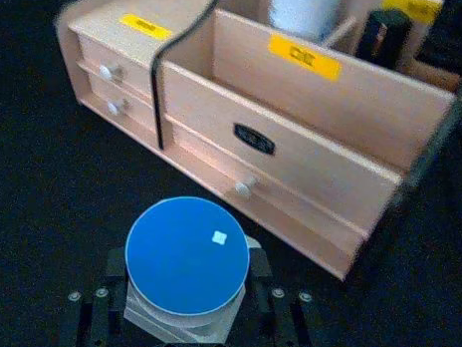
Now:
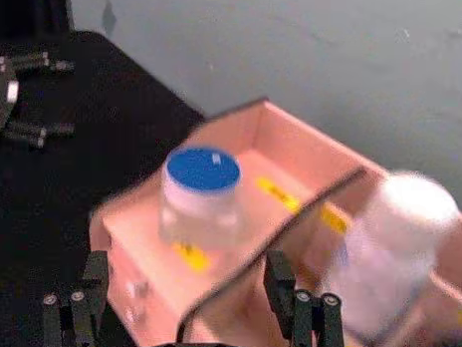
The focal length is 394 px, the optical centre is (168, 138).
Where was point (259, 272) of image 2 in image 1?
[214, 25]
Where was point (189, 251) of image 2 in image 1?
[152, 29]
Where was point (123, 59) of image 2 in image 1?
out of view
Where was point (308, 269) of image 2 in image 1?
hidden
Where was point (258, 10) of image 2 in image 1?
out of view
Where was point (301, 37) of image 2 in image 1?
out of view
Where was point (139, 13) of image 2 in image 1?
out of view
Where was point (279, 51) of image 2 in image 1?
out of view
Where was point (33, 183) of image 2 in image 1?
out of view
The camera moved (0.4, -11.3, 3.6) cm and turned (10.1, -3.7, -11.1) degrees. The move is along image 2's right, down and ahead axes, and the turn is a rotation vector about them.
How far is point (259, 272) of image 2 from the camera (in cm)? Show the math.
Same point in image 1: (214, 25)
Lens distortion: small
With the camera's turn undone = (214, 25) rotated by (-10.1, 3.7, 11.1) degrees = (252, 109)
Disparity in y = 109 - 272 = -163 px
Pixels from centre = 109 - 138 = -29 px
Depth = (focal length × move down - pixels from centre × move ahead) / disparity = (394 × (-11.3) - (-29) × 3.6) / (-163) = (-4452.2 - (-104.4)) / (-163) = -4347.8 / (-163) = 26.7 cm
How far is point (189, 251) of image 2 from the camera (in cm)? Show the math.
Same point in image 1: (152, 29)
Lens distortion: small
With the camera's turn undone = (152, 29) rotated by (-10.1, 3.7, 11.1) degrees = (192, 102)
Disparity in y = 102 - 251 = -149 px
Pixels from centre = 102 - 138 = -36 px
Depth = (focal length × move down - pixels from centre × move ahead) / disparity = (394 × (-11.3) - (-36) × 3.6) / (-149) = (-4452.2 - (-129.6)) / (-149) = -4322.6 / (-149) = 29.0 cm
